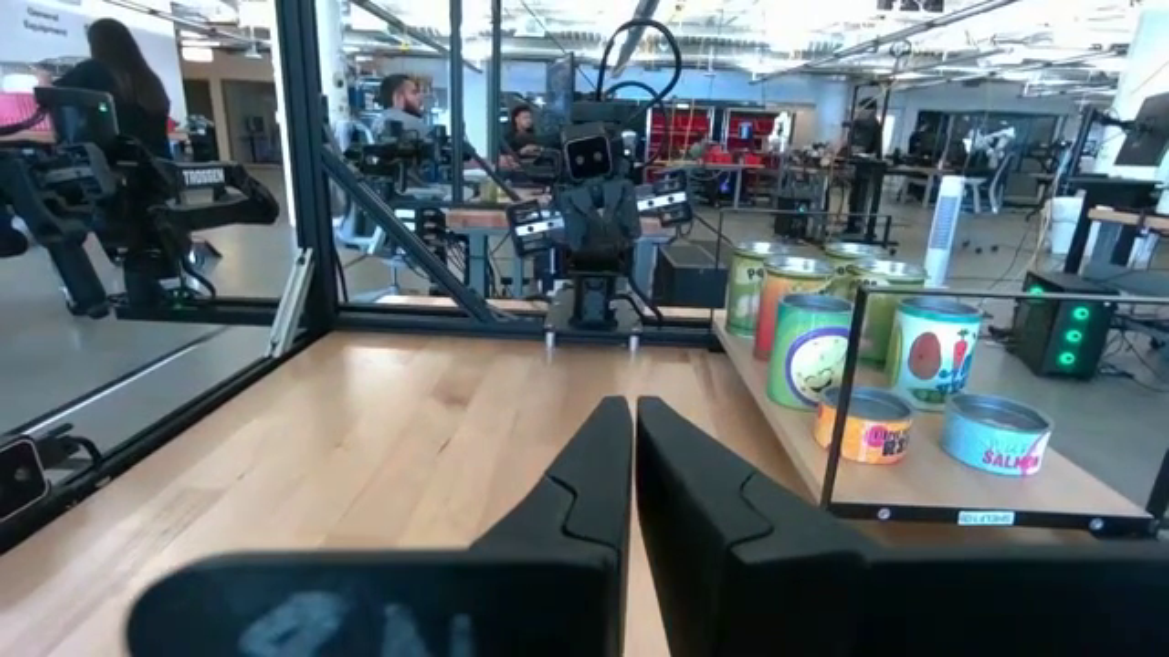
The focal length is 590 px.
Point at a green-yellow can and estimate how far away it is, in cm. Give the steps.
Pixel: (744, 271)
Edge pixels: (728, 329), (764, 243)
Span in pixels = sqrt((764 - 728)**2 + (329 - 243)**2) = 93 px
Physical span ~ 10.6 cm
Depth = focal length * physical span / span in pixels = 590 * 10.6 / 93 = 67.2 cm
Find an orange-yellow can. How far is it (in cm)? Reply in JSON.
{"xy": [879, 422], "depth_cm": 39.9}
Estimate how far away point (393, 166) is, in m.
2.121
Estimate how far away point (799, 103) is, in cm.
492.6
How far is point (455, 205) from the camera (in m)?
2.186
